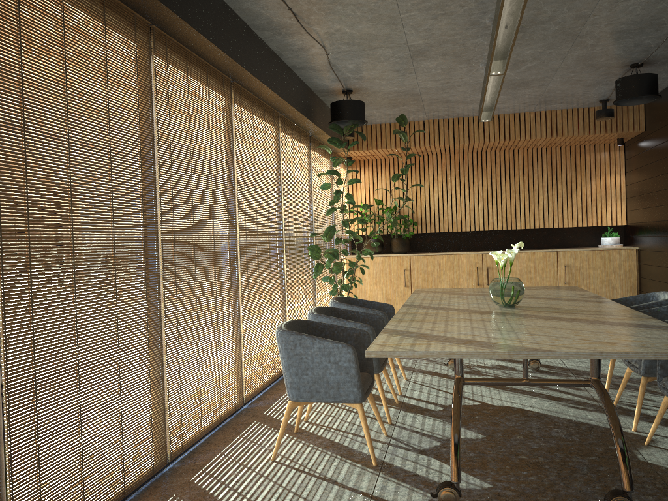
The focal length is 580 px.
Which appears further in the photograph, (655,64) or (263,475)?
(655,64)

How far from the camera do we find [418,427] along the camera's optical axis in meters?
4.69

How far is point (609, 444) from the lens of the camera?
13.7 feet

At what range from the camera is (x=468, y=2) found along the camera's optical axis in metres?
4.86

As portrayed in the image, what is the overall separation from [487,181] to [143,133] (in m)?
7.83

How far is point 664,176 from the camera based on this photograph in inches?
321

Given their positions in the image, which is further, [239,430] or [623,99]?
[623,99]

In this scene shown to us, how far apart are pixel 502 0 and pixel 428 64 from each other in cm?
325

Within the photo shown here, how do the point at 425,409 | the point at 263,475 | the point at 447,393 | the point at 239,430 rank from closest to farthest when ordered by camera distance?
the point at 263,475 → the point at 239,430 → the point at 425,409 → the point at 447,393

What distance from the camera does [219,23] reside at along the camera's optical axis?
4532 mm

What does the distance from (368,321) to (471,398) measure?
1.22 meters

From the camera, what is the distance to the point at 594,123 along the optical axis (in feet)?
29.9

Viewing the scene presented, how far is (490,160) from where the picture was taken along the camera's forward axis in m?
10.5

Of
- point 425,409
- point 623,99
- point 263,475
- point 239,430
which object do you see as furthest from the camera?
point 623,99

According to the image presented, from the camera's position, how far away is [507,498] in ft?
11.0

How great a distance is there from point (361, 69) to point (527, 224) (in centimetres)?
515

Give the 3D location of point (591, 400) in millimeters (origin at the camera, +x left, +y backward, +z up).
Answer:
(-2340, -5261, -1367)

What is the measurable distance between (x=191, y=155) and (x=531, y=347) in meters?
2.88

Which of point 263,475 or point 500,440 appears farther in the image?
point 500,440

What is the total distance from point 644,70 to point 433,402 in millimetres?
4919

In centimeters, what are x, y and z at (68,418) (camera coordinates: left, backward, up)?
(139, -303, -88)

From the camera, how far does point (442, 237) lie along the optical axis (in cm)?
1088

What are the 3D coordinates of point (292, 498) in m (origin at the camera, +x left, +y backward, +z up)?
(0.25, -3.47, -1.49)
